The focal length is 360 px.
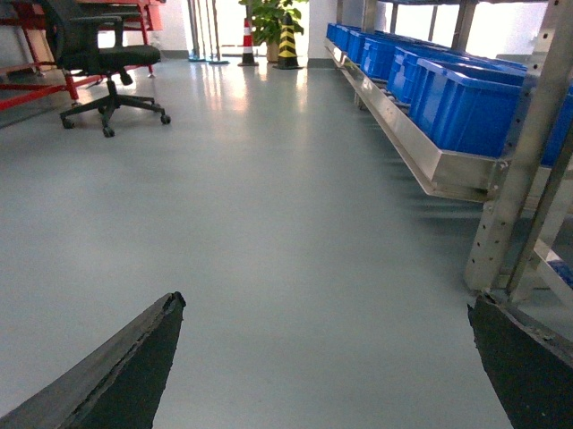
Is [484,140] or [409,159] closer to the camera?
[484,140]

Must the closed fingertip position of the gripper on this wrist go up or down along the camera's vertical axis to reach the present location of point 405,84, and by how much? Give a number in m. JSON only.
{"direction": "up", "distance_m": 0.512}

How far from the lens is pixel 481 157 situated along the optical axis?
0.798 m

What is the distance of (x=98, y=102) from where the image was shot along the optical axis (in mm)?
2218

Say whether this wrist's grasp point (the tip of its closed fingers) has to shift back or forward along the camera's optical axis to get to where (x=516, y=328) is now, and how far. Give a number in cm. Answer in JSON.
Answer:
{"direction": "back", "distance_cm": 2.0}

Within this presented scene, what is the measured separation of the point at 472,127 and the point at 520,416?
0.839 metres

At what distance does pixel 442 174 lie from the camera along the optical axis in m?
0.809

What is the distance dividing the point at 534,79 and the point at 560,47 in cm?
5.9

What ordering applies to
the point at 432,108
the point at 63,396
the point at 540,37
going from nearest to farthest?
the point at 63,396 < the point at 540,37 < the point at 432,108

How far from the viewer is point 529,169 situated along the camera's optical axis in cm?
73.3

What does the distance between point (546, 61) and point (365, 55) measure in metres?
1.253

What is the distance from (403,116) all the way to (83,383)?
110.3 cm

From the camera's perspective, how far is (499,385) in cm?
8.9

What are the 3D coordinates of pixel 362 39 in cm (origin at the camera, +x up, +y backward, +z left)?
(99.1, -193.1, -37.6)

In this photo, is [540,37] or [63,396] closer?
[63,396]

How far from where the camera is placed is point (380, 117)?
51.64 inches

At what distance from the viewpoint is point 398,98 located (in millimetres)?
1319

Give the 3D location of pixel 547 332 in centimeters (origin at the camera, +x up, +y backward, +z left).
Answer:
(-2.5, -8.0, -5.7)

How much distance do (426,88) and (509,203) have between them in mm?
394

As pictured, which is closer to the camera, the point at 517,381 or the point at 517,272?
the point at 517,381

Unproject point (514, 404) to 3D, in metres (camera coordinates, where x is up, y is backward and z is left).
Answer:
(-0.043, -0.084, -0.052)

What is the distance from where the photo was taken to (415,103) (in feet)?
3.474

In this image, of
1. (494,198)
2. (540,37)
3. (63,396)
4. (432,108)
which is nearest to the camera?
(63,396)

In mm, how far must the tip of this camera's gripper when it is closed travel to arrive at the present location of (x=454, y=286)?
973

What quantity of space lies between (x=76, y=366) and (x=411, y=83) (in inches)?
52.80

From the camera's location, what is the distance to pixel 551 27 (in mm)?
619

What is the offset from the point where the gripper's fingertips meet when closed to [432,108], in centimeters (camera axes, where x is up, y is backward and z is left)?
(31.8, -82.3, -35.4)
